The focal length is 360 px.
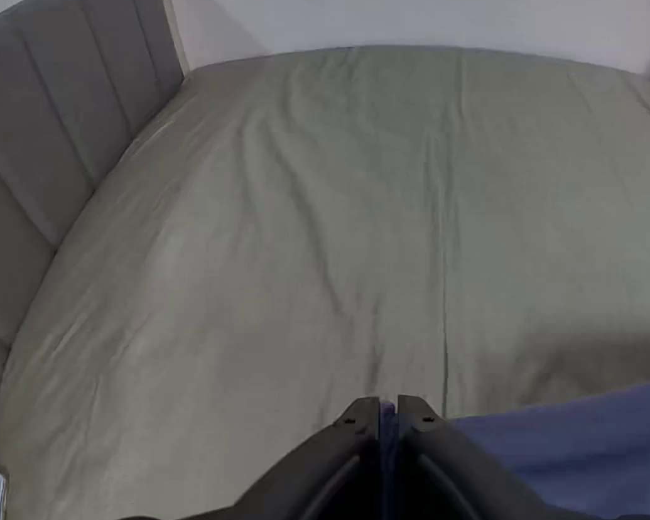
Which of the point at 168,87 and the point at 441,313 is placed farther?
the point at 168,87

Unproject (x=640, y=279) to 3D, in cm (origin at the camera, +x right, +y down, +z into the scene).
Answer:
(35.8, 2.5, 30.0)

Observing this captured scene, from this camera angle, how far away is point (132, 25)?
1.940 ft

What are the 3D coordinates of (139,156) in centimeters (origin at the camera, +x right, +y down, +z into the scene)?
(-34.5, -18.4, 59.2)

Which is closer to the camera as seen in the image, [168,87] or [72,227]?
[72,227]

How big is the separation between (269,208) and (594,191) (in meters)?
0.446

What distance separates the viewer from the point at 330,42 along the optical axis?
2.697ft

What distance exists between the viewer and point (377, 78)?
26.00 inches

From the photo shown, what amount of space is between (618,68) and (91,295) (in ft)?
4.342

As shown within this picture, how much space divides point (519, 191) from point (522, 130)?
166 mm

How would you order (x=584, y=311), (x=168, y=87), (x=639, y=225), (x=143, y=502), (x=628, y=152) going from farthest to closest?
(x=168, y=87) → (x=628, y=152) → (x=639, y=225) → (x=584, y=311) → (x=143, y=502)

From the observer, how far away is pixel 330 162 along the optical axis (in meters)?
0.487

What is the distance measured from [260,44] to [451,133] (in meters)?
0.626

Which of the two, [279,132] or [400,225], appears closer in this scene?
[400,225]

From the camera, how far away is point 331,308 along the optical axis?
343 millimetres

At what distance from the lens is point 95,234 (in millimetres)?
474

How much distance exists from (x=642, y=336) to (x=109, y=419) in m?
0.546

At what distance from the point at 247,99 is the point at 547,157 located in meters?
0.558

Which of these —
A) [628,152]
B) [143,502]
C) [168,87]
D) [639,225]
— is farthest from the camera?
[168,87]

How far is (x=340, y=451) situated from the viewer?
8.0 centimetres

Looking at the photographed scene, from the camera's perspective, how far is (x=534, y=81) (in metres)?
0.622

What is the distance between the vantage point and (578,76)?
642 millimetres

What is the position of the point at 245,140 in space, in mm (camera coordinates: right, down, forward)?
(-133, -193, 559)
